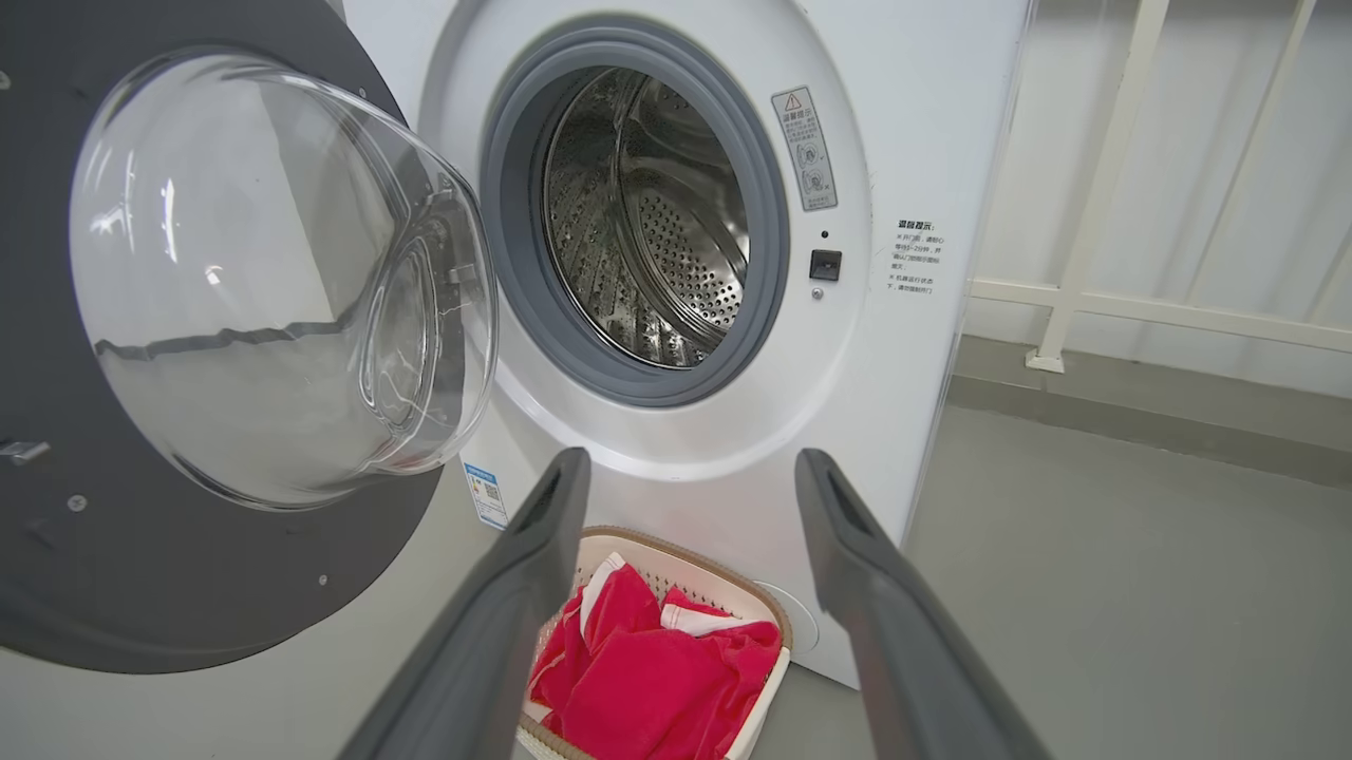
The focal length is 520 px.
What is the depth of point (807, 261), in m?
0.416
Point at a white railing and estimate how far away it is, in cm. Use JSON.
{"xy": [1063, 297], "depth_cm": 109.6}
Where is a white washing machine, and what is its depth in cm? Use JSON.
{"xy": [772, 288], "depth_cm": 43.7}
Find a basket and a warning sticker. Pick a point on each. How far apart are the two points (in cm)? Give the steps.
Basket: at (669, 566), depth ≈ 62.4 cm
Warning sticker: at (795, 109), depth ≈ 36.9 cm
Gap in the image plane ≈ 41.1 cm
Depth gap = 62.4 − 36.9 = 25.5 cm
Distance = √(gap in the image plane² + depth gap²) = √(41.1² + 25.5²) = 48.4 cm
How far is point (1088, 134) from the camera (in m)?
1.038
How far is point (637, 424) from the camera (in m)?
0.594
